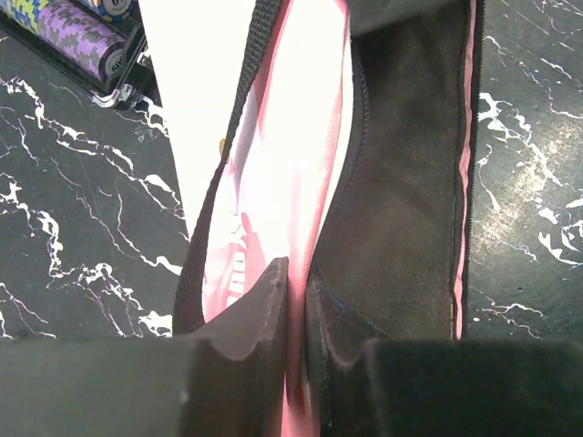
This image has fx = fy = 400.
Operator: Is pixel 334,123 or is pixel 101,20 the farther one from the camera? Tell me briefly.
Robot: Pixel 101,20, I'd say.
Operator: What is the distance between the camera and pixel 375,224? Tell me briefly.
Robot: 252 mm or so.
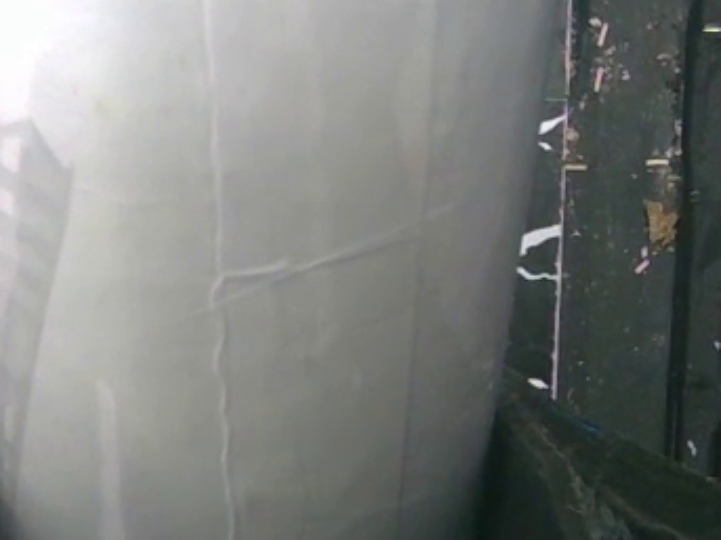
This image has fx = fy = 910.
Operator: What is the distance between the camera and pixel 162,467? Tell me briefly.
Robot: 79 mm or so.
